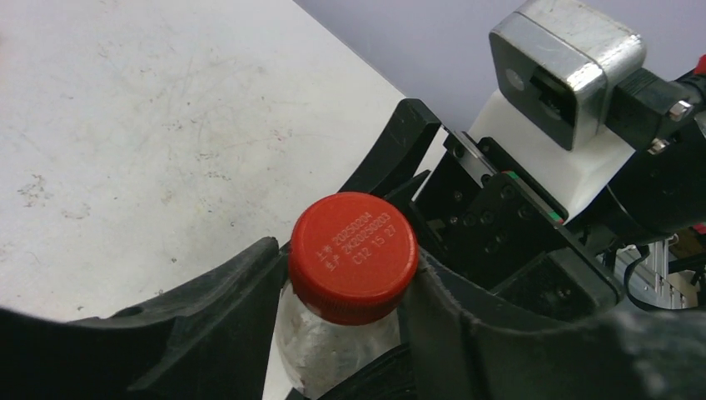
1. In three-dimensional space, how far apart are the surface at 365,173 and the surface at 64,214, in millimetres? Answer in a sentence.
As the crow flies, the surface at 365,173 to the surface at 64,214 is 372 millimetres.
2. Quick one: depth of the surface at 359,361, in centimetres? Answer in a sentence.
Relative to the camera, the surface at 359,361 sits at a depth of 13.8 centimetres.
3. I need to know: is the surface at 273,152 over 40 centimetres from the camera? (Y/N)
Y
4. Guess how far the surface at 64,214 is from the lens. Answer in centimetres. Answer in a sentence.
From the viewpoint of this photo, the surface at 64,214 is 37.8 centimetres away.
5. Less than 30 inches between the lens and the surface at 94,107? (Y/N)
Y
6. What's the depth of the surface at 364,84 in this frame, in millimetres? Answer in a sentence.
The distance between the lens and the surface at 364,84 is 643 millimetres.
